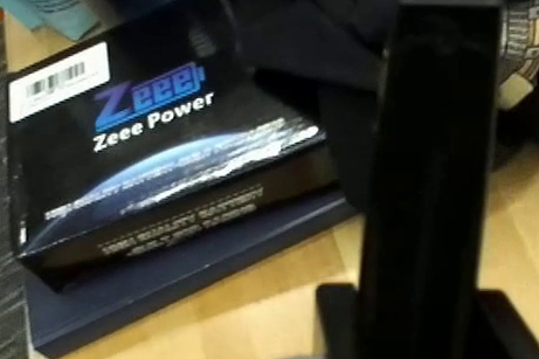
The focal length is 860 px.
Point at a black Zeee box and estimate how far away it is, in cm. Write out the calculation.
Position in the image: (157, 147)
Edges: (9, 185), (264, 89)
Size in pixels = sqrt((264 - 9)^2 + (185 - 89)^2) = 272 px
True size: about 14.6 cm
Distance from the camera = focal length * true size / size in pixels = 860 * 14.6 / 272 = 46.2 cm
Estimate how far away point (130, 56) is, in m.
0.470
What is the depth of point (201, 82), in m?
0.437
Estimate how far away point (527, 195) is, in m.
0.401
